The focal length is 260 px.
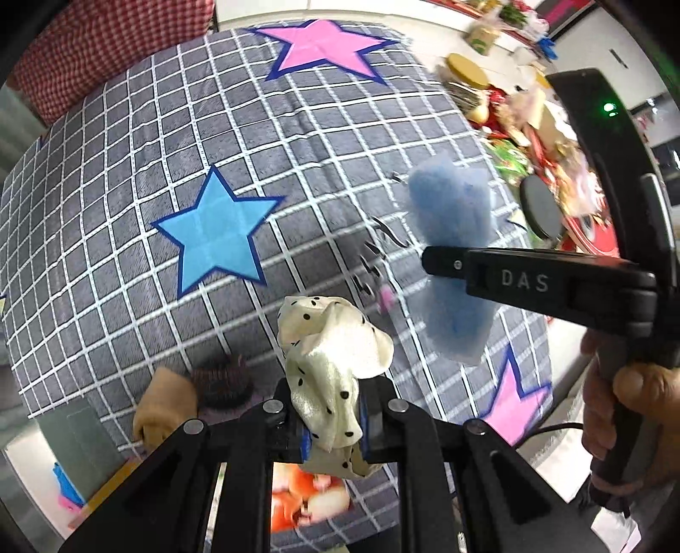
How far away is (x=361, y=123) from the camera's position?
0.247m

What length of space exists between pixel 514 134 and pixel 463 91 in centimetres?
28.2

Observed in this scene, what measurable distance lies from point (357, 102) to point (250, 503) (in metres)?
0.341

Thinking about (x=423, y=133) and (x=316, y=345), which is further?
(x=423, y=133)

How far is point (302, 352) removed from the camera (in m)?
0.084

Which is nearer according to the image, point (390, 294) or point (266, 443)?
point (266, 443)

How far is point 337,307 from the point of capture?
100mm

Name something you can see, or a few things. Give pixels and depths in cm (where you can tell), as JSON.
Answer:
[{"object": "red checked cushion", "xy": [106, 46]}, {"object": "grey checked cloth", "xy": [169, 127], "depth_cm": 20.6}, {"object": "dark maroon scrunchie", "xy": [223, 380], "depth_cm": 20.6}]

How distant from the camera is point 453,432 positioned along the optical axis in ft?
0.224

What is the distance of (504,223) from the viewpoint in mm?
274

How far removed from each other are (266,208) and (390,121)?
17.9 centimetres

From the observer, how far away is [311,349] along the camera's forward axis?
0.083m

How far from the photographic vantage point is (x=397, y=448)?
0.066m

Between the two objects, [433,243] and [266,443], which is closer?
[266,443]

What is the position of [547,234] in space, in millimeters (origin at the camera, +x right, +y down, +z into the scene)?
(318, -83, 284)

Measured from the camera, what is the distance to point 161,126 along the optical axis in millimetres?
203

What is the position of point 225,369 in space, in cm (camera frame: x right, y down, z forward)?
(-9.5, 7.0, 20.8)

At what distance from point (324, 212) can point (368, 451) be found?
0.206m
